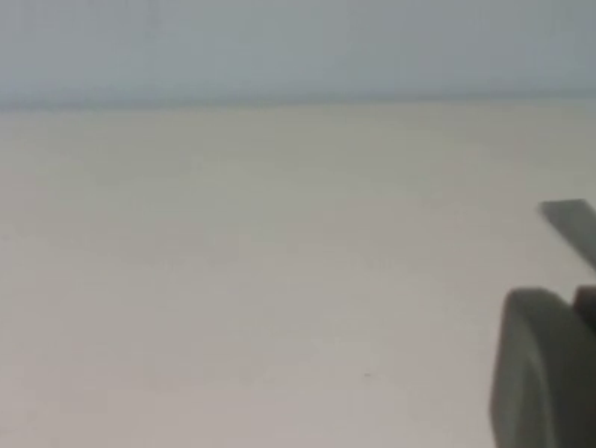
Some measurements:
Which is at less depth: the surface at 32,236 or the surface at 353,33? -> I'd say the surface at 32,236.
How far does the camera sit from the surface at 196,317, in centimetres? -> It's roughly 49.4 cm from the lens.
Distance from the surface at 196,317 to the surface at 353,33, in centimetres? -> Around 27.1 cm, point to point.
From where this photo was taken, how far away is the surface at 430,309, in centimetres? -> Somewhere near 51.7 cm.
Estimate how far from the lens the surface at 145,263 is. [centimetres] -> 52.9 cm or so.
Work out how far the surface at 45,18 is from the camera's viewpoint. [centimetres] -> Depth: 60.5 cm.
